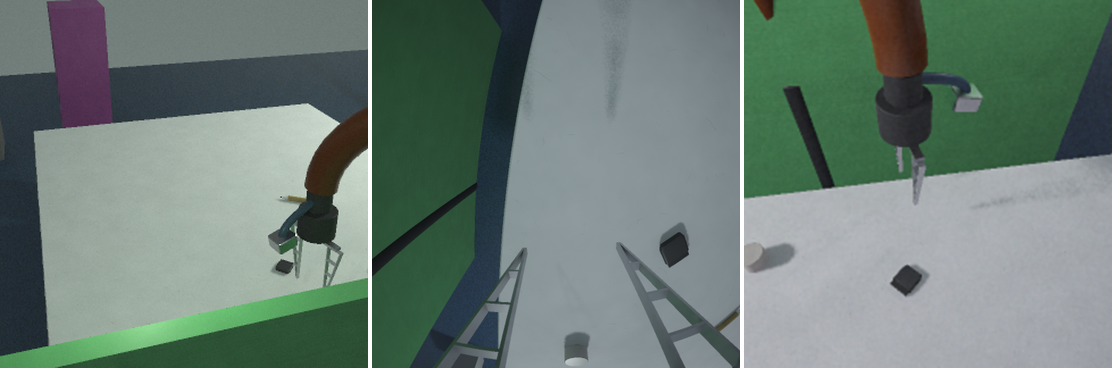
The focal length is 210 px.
Query: What's the range from the camera to pixel column 705, row 191 (centimeters)?
Result: 19.2
Query: Depth to pixel column 574, row 80, please. (Unit: centimeters)
Result: 16.9
Query: Length of the straight line joining the marker near column 729, row 320 and the cylinder near column 576, row 355 (centimeters)?
Result: 33.0
Query: How far back from the lens is the plug near column 674, row 249 (centimeters)?
Result: 20.2
Query: dist pixel column 574, row 80 to the plug near column 674, row 249 (centimeters)?
Result: 21.0
